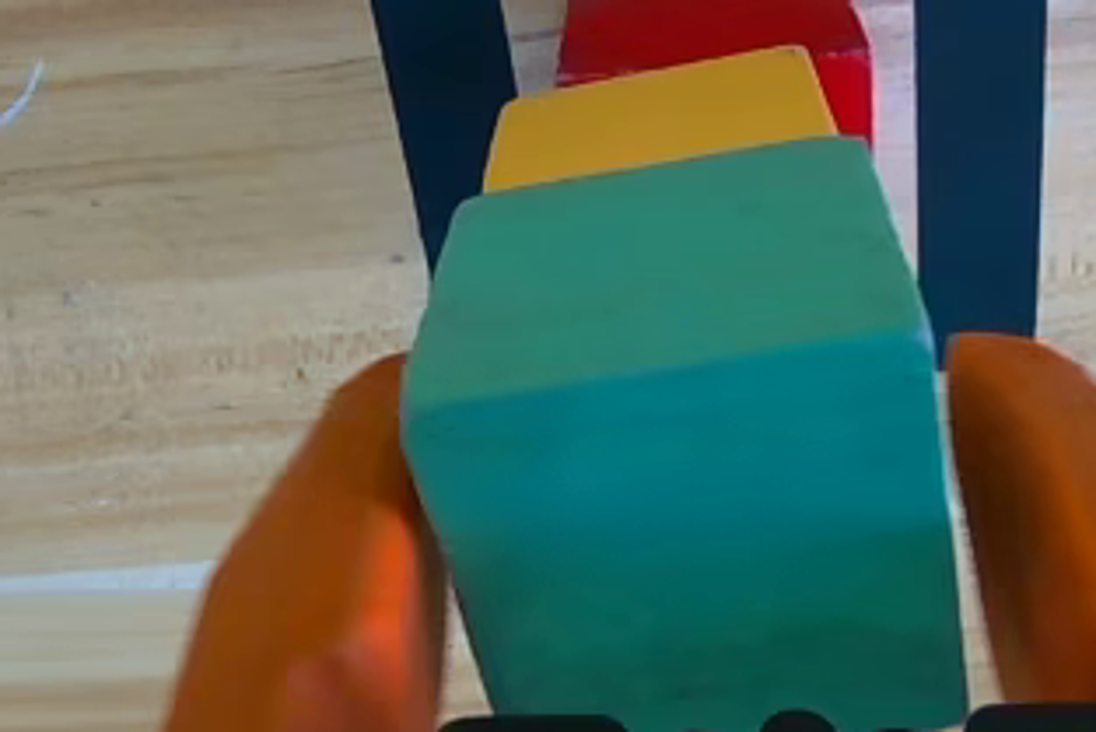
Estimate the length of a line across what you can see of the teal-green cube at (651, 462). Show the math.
Real size ≈ 4.0 cm
Endpoints: (423, 494), (937, 424)
Size in pixels = √((937 − 423)² + (494 − 424)²) = 519 px
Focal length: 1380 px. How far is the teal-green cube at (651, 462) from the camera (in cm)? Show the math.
Distance = focal length × real size ÷ size in pixels = 1380 × 4.0 ÷ 519 = 10.6 cm
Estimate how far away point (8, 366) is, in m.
0.244
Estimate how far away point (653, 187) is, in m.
0.127
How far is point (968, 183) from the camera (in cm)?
22.1
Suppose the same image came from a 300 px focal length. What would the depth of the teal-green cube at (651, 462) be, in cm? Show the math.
Distance = focal length × real size ÷ size in pixels = 300 × 4.0 ÷ 519 = 2.3 cm
